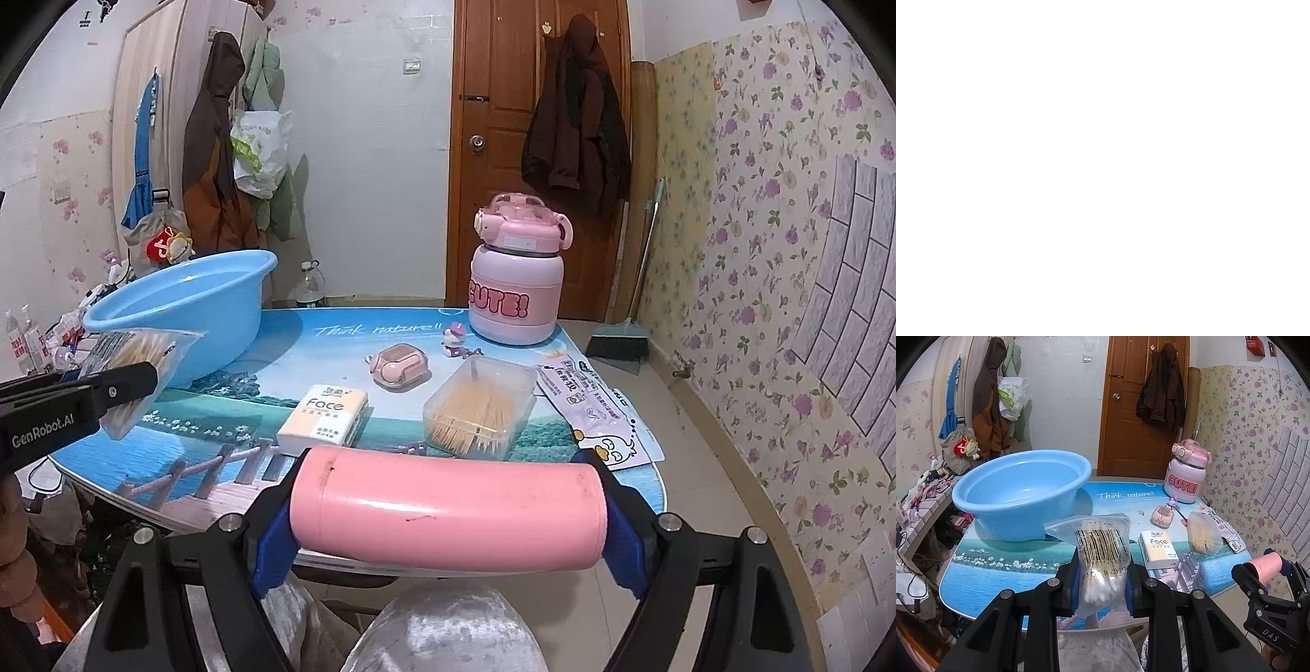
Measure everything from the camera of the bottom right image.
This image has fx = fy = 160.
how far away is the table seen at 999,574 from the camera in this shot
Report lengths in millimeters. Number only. 174
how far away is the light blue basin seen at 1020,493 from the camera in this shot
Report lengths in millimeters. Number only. 332
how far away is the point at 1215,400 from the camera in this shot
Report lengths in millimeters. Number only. 920
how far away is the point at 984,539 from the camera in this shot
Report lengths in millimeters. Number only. 219
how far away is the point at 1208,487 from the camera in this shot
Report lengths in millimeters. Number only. 1259
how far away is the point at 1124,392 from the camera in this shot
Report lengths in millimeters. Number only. 1228
